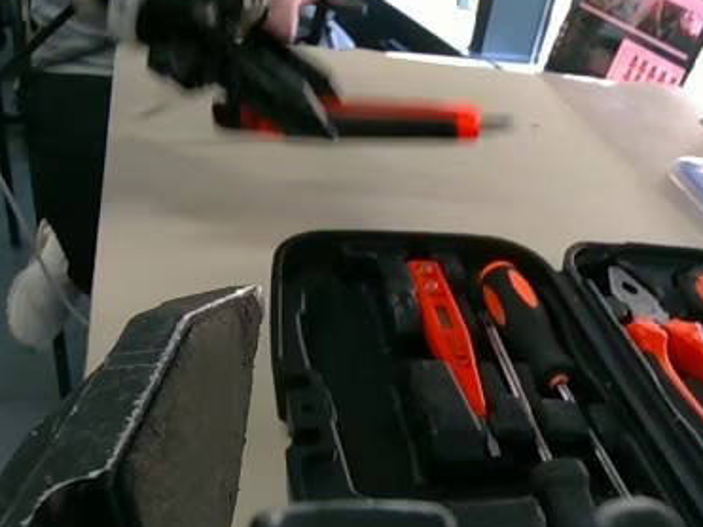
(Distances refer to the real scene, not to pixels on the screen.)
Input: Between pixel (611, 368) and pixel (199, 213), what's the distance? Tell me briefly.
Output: distance from pixel (611, 368) to pixel (199, 213) is roughly 9.2 in
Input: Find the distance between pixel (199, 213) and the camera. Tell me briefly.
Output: Pixel (199, 213) sits 16.4 in from the camera.
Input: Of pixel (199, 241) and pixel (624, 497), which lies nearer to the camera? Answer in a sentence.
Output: For pixel (199, 241) versus pixel (624, 497), closer to the camera is pixel (624, 497).
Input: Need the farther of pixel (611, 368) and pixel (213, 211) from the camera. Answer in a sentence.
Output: Of pixel (611, 368) and pixel (213, 211), the camera is farther from pixel (213, 211).
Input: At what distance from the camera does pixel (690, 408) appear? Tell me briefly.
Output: The camera sees pixel (690, 408) at a depth of 11.5 in.
